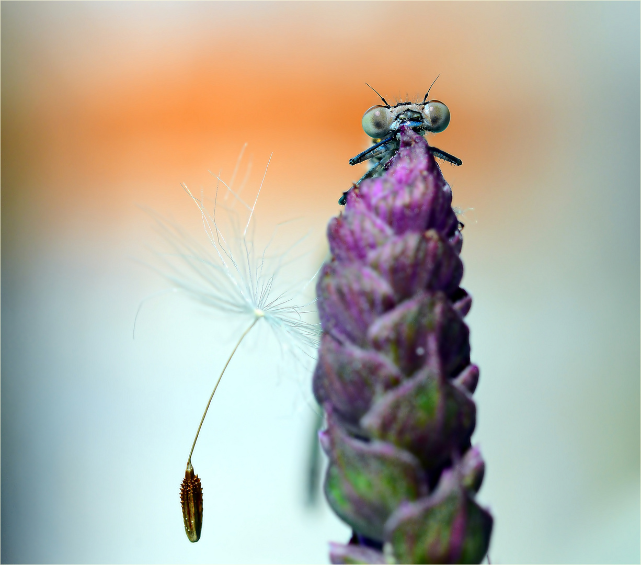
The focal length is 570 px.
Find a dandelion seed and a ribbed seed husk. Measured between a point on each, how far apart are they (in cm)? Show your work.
Dandelion seed: at (236, 294), depth: about 2.8 cm
Ribbed seed husk: at (192, 504), depth: about 2.2 cm
Difference in the image plane: about 0.8 cm
Depth difference = 2.8 - 2.2 = 0.6 cm
Straight-line distance = sqrt(difference in the image plane^2 + depth difference^2) = sqrt(0.8^2 + 0.6^2) = 1.0 cm
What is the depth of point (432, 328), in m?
0.015
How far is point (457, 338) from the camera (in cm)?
1.5
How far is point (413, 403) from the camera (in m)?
0.014
